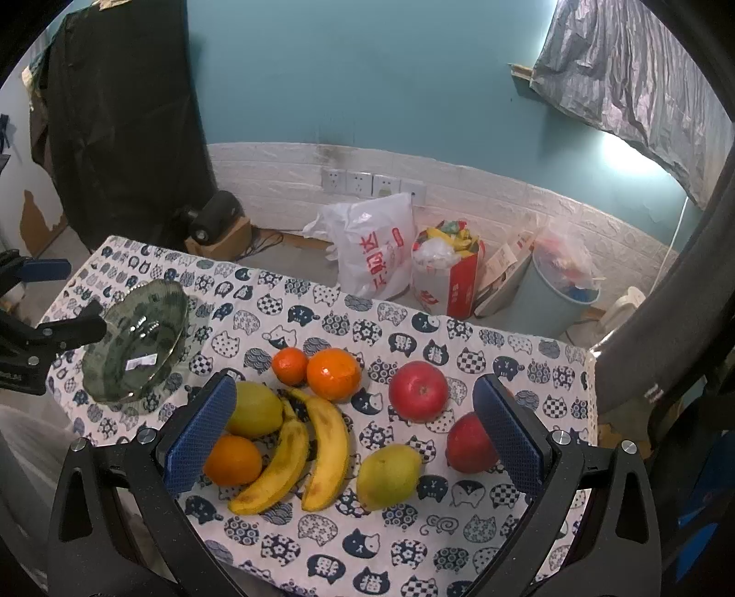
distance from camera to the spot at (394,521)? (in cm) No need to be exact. 24
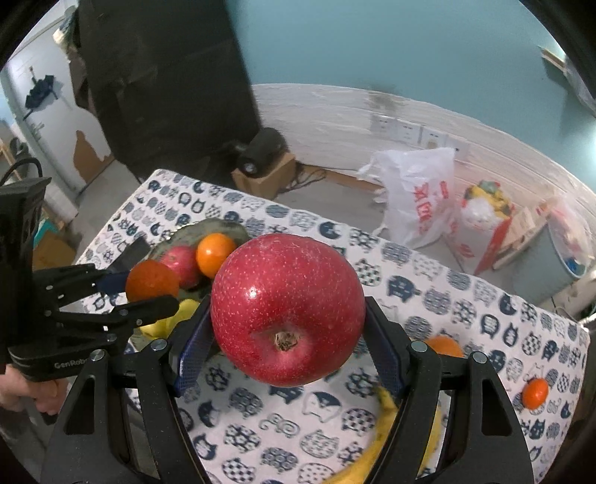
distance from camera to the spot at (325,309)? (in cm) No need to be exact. 7
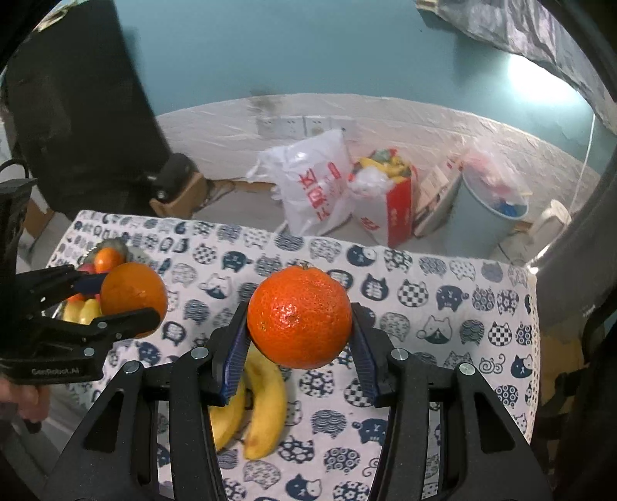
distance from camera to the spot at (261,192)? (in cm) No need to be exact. 99
